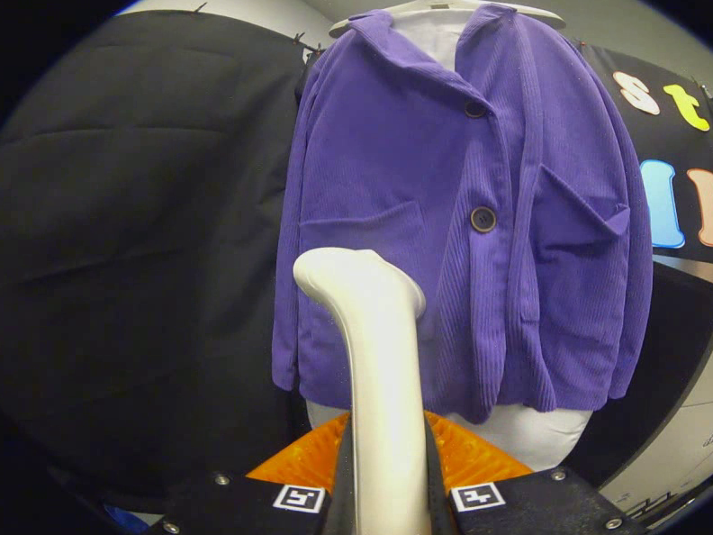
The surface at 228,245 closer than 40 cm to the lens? nope
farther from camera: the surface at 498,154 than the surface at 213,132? nope
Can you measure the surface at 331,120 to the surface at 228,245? 52.0 cm
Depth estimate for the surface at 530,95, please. 19.8 cm
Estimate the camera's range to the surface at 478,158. 22.8 cm
